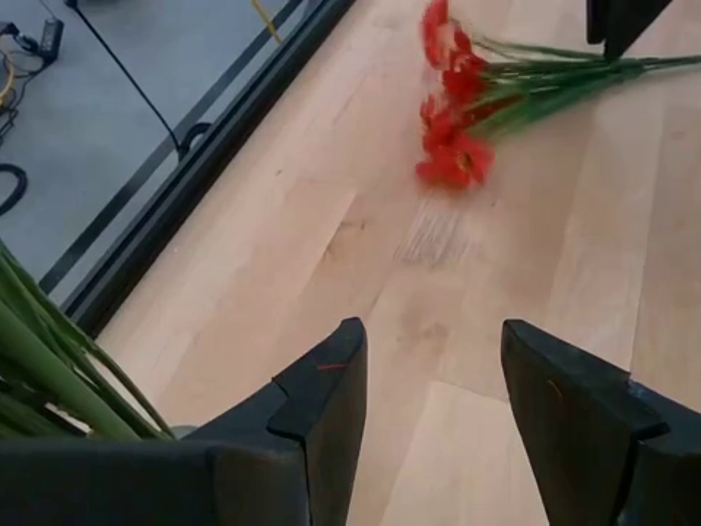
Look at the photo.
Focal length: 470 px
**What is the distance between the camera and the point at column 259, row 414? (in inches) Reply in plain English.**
About 2.6 inches from the camera.

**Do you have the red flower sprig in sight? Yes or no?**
yes

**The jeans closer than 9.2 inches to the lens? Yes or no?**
I can't see the jeans here.

